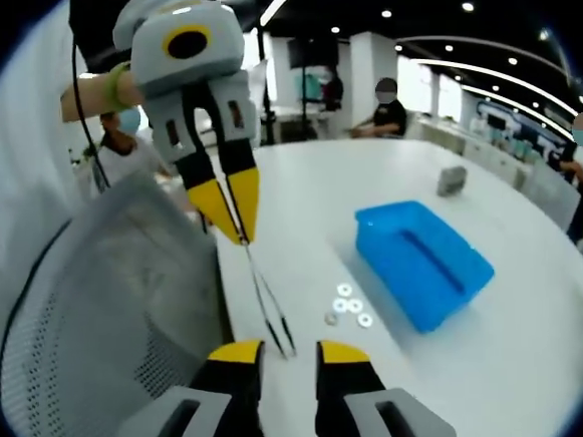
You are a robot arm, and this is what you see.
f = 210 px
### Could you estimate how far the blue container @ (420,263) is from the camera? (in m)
~0.247m.

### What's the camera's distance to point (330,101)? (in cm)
~208.6cm.

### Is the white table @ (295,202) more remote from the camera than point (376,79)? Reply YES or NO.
NO.

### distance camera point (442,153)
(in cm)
~80.2cm.

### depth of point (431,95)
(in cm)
~420.1cm.

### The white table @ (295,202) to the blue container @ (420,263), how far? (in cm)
~23.9cm.

